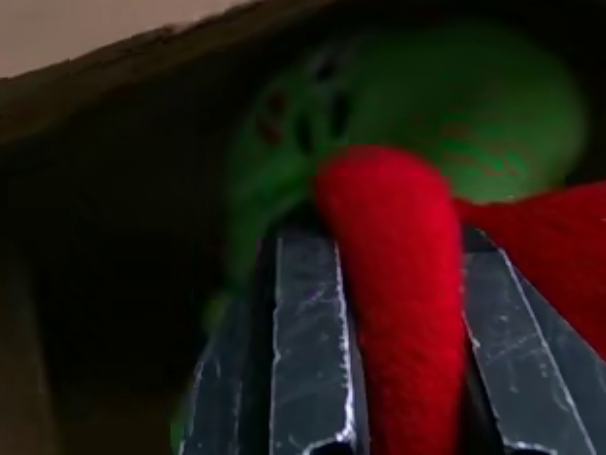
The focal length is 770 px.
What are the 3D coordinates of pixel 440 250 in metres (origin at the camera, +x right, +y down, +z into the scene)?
(0.013, 0.002, 0.072)

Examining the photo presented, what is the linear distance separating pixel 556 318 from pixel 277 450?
2.8 centimetres

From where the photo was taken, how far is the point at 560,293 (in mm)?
88

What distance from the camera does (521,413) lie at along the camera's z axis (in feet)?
0.20

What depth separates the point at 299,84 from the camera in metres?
0.15

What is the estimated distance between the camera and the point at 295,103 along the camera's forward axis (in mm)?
151

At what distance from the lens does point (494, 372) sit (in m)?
0.06

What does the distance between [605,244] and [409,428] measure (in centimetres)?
4.1

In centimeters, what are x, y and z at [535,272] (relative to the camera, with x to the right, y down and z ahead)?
(2.7, 0.5, 8.9)

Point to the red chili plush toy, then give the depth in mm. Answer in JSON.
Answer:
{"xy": [405, 322], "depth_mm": 66}

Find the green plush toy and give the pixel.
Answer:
(424, 117)

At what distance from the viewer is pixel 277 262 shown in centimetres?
7.4

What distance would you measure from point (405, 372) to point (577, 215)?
0.04 m

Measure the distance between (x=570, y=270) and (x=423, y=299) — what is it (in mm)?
29

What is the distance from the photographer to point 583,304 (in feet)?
0.29

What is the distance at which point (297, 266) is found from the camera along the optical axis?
0.07 meters
